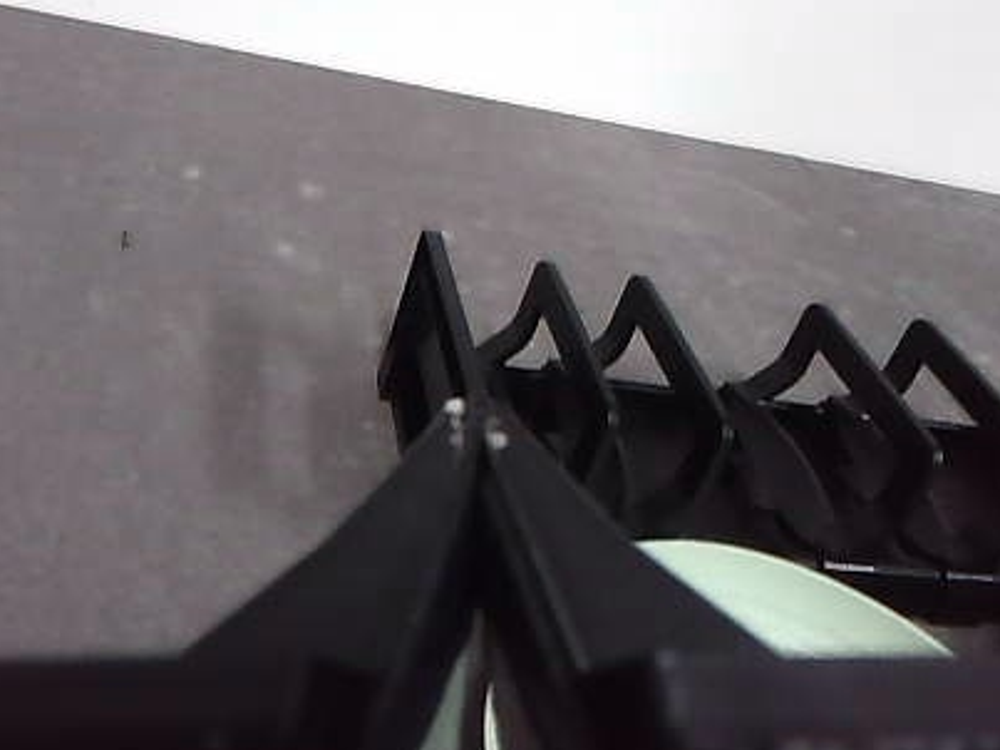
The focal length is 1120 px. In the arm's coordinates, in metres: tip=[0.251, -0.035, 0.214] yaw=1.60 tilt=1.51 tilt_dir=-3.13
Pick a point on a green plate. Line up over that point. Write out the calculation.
Green plate: at (780, 607)
Spot straight below the gripper: below the image
Gap right in the image ≈ 0.164 m
Gap up in the image ≈ 0.204 m
Image right, in the arm's axes = (cos(yaw), sin(yaw)) = (cos(1.60), sin(1.60)) = (-0.029, 1.000)
Image up, in the arm's axes = (-sin(yaw), cos(yaw)) = (-1.000, -0.029)
Move = gap right × image right + gap up × image up = 0.164 × (-0.029, 1.000) + 0.204 × (-1.000, -0.029) = (-0.209, 0.158) m
Goal = tip + move = (0.251, -0.035) + (-0.209, 0.158) = (0.042, 0.123) m
Distance to move = √((-0.209)² + 0.158²) = 0.262 m
Already lined up (within 0.02 m)? 0.262 ≥ 0.02, so no
